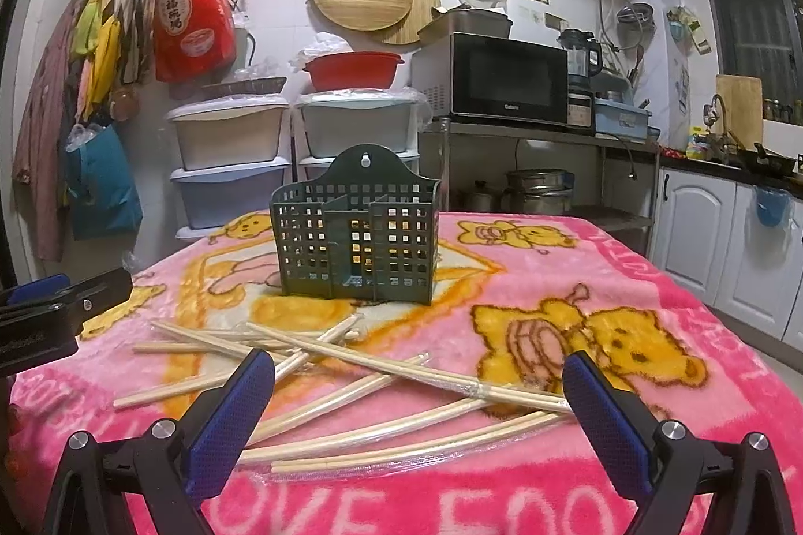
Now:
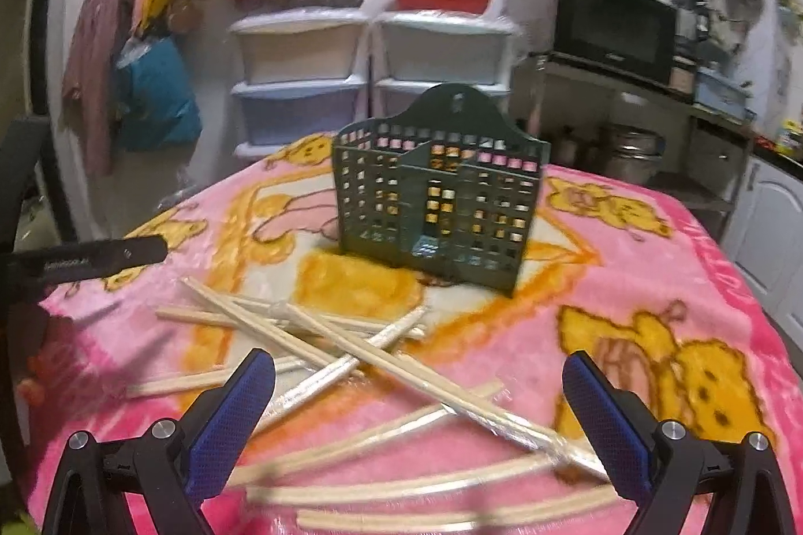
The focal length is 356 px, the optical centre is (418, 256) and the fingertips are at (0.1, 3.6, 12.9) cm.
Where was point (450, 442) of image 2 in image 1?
[393, 401]
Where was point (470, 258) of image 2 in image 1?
[390, 280]
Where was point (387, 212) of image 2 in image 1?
[319, 252]
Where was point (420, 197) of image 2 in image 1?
[344, 236]
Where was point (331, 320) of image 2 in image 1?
[284, 332]
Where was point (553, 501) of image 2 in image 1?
[489, 428]
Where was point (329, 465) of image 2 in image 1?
[294, 427]
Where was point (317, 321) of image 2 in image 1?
[274, 332]
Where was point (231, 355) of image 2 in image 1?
[204, 369]
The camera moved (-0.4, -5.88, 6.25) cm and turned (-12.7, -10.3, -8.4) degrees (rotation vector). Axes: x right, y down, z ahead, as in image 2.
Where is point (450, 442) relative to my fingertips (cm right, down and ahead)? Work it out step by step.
Match in image 1: (393, 401)
Lens distortion: too large to triangulate
Estimated depth ≈ 17.9 cm
Right of the camera ≈ 1.8 cm
Down from the camera ≈ 10.5 cm
Offset = (right, down, depth) - fingertips = (1.8, 10.5, 17.9) - (0.1, 3.6, 12.9) = (1.7, 6.9, 5.0) cm
Between the fingers? no
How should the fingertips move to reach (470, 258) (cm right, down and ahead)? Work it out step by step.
Match in image 1: (390, 280)
Lens distortion: small
Without the rotation = (390, 280) rotated by (12.7, 10.3, 8.4) degrees = (457, 201)
Parallax in y = 201 - 258 = -57 px
Pixels from centre = 201 - 256 = -55 px
Depth = (focal length · move down - pixels from centre · move ahead) / parallax = (356 · (-5.88) - (-55) · 6.25) / (-57) = (-2093.28 - (-343.75)) / (-57) = -1749.53 / (-57) = 30.7 cm
Right of the camera = (x - centre x) · depth / focal length = (470 - 418) · 30.7 / 356 = 4.5 cm
Down from the camera = (y - centre y) · depth / focal length = (258 - 256) · 30.7 / 356 = 0.2 cm
Offset = (right, down, depth) - fingertips = (4.5, 0.2, 30.7) - (0.1, 3.6, 12.9) = (4.4, -3.4, 17.8) cm
Between the fingers? no
